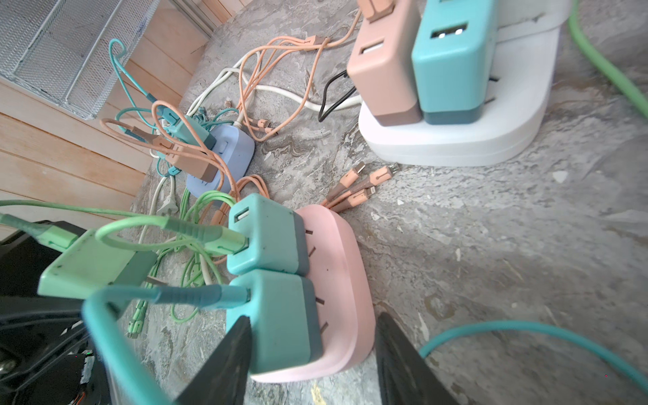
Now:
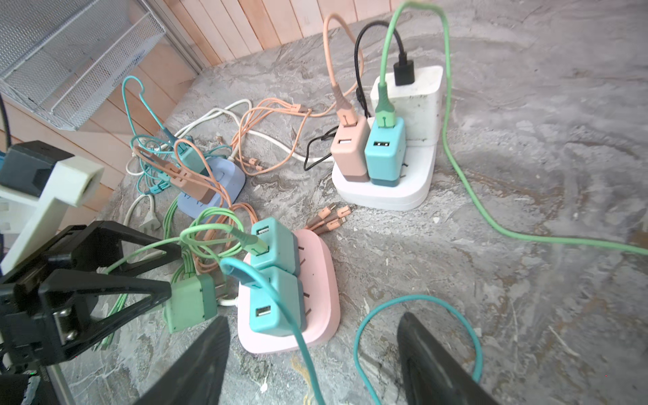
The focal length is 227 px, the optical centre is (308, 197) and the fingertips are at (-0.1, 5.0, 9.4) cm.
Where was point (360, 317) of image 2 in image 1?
[414, 344]
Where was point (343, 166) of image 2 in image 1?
[374, 100]
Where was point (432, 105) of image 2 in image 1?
out of view
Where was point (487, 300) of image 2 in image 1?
out of view
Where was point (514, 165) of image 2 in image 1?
out of view
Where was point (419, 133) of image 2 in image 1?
[526, 6]
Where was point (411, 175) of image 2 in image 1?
[509, 96]
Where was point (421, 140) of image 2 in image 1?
[530, 22]
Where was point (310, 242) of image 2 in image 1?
[322, 223]
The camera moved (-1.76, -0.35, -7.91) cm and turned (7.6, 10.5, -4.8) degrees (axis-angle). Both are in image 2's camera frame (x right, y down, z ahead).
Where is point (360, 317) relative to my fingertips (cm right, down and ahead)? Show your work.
In image 1: (414, 344)
Lens distortion: small
Corrected for the turn = (414, 344) rotated by (-7.6, -10.5, 4.8) degrees = (361, 387)
Parallax in y = 387 - 317 = 70 px
Pixels from centre = 387 - 197 = 190 px
Depth = (focal length * move down - pixels from centre * move ahead) / parallax = (227 * (-0.35) - 190 * (-7.91)) / 70 = (-79.45 - (-1502.9)) / 70 = 1423.45 / 70 = 20.3 cm
Right of the camera ≈ 4.7 cm
Down from the camera ≈ 10.0 cm
From the fingertips = (right, down, depth) - fingertips = (4.7, 10.0, 20.3) - (-0.1, 5.0, 9.4) = (4.8, 5.0, 10.9) cm
Is that point where the fingertips would close? no
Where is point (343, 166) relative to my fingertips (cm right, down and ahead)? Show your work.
In image 1: (374, 100)
Lens distortion: small
Corrected for the turn = (374, 100) rotated by (-7.6, -10.5, 4.8) degrees = (335, 140)
Parallax in y = 140 - 166 = -26 px
Pixels from centre = 140 - 197 = -57 px
Depth = (focal length * move down - pixels from centre * move ahead) / parallax = (227 * (-0.35) - (-57) * (-7.91)) / (-26) = (-79.45 - 450.87) / (-26) = -530.32 / (-26) = 20.4 cm
Right of the camera ≈ 3.2 cm
Down from the camera ≈ -2.6 cm
From the fingertips = (right, down, depth) - fingertips = (3.2, -2.6, 20.4) - (-0.1, 5.0, 9.4) = (3.3, -7.6, 11.0) cm
Is that point where the fingertips would close? no
